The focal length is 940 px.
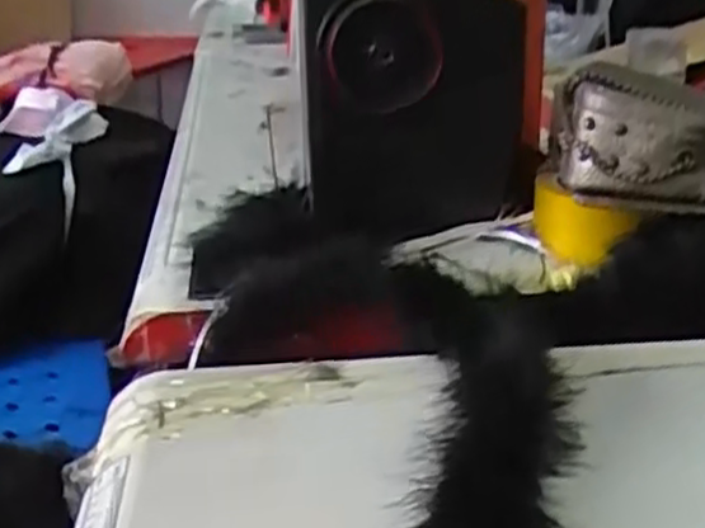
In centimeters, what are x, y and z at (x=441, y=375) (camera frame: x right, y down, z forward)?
(5.3, 6.6, 56.2)

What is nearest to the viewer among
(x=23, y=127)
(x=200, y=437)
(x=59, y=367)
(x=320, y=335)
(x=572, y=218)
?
(x=200, y=437)

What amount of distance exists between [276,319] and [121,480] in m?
0.21

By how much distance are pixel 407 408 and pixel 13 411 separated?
0.75 metres

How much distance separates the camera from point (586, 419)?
1.726 ft

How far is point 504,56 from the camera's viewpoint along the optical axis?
2.595ft

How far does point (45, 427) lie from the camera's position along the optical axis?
110.1 cm

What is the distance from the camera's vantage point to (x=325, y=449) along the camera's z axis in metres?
0.51

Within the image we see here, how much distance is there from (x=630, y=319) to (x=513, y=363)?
0.12 m

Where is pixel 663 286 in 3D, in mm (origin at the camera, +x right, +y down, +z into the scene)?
(216, 15, 646)

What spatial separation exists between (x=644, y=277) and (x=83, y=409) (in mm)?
720

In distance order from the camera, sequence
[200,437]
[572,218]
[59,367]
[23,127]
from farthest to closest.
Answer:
[23,127], [59,367], [572,218], [200,437]

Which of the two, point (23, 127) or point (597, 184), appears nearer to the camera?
point (597, 184)

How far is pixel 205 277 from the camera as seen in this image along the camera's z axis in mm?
731

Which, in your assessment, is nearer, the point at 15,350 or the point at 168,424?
the point at 168,424

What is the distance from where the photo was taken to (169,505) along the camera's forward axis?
1.642 feet

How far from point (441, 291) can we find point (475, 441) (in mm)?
195

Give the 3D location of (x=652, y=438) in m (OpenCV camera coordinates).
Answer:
(0.168, 0.098, 0.521)

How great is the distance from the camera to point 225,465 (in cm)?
52.0

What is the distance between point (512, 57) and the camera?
0.77 metres

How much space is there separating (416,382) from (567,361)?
0.10 metres

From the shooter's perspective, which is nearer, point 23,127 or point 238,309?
point 238,309

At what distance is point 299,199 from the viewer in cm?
84.0
